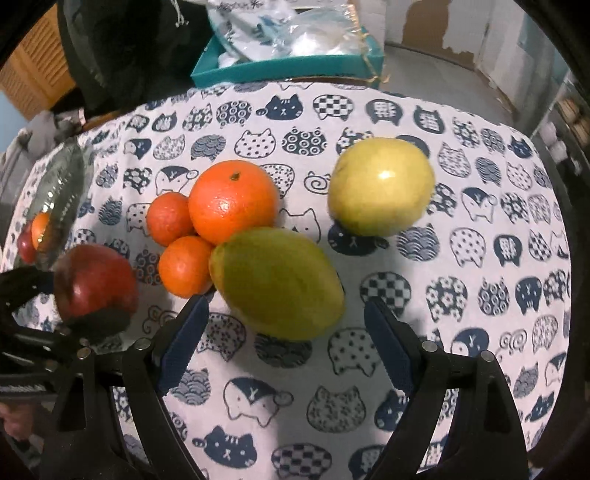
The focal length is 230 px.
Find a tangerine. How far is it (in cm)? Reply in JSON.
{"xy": [234, 197], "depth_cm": 13.7}
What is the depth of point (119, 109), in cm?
57.4
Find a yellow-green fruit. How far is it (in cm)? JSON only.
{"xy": [275, 279], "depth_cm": 10.5}
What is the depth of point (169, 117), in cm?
23.3
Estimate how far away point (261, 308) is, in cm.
10.6
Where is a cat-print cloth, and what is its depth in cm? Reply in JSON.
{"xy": [478, 276], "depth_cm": 14.0}
